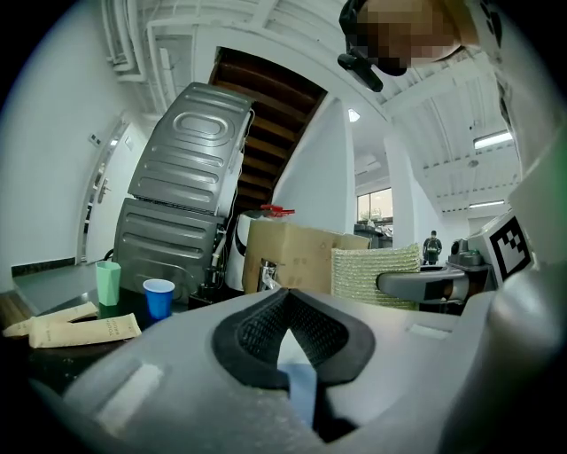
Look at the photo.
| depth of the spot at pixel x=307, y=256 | 47.5 cm |
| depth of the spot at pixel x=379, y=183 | 416.2 cm |
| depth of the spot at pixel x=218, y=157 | 59.1 cm |
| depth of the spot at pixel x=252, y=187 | 212.0 cm |
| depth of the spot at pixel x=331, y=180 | 108.6 cm |
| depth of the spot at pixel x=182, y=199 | 51.3 cm |
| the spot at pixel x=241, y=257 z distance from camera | 119.5 cm |
